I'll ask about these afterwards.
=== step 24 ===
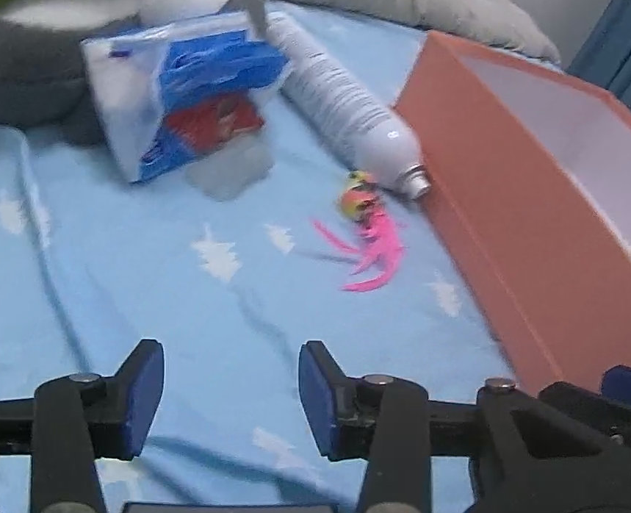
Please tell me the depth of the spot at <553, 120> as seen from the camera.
590 mm
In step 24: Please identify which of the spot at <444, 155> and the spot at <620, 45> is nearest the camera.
the spot at <444, 155>
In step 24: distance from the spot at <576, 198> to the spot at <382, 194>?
168 mm
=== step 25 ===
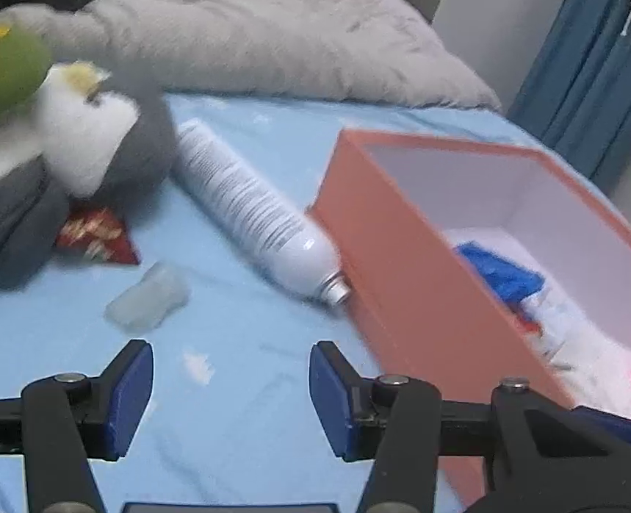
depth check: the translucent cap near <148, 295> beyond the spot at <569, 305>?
no
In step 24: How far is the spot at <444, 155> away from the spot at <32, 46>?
320 mm
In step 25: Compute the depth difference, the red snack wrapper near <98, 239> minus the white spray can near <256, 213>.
-64 mm
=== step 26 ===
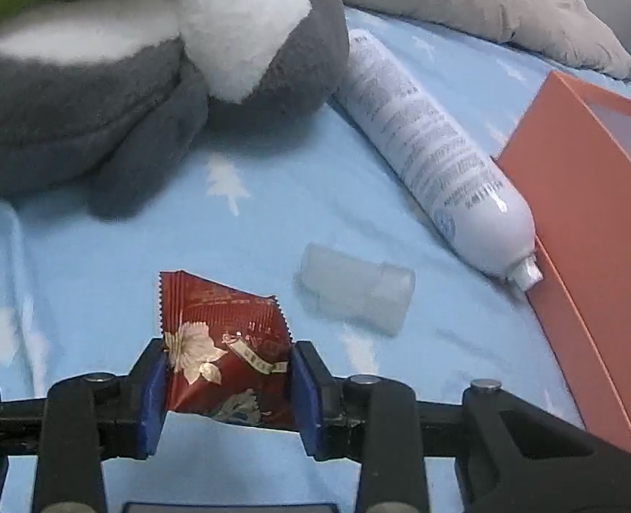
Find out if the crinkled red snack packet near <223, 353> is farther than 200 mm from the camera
no
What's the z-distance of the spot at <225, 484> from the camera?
209 mm
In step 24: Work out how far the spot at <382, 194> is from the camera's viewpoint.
446 mm
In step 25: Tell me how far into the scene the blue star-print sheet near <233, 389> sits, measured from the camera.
366 mm
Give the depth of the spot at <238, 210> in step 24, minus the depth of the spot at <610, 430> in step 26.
92 mm
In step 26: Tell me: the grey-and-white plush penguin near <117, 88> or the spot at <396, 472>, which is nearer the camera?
the spot at <396, 472>
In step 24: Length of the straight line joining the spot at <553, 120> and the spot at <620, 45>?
2048 mm
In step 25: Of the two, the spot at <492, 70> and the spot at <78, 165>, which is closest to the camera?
the spot at <78, 165>
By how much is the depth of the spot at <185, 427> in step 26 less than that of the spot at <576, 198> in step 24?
106 mm
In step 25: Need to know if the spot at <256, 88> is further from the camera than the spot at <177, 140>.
yes
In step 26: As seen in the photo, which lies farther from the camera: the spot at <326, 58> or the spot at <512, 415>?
the spot at <326, 58>
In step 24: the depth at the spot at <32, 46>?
289 mm
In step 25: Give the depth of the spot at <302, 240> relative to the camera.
442 mm
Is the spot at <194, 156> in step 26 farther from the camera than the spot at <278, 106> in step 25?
no
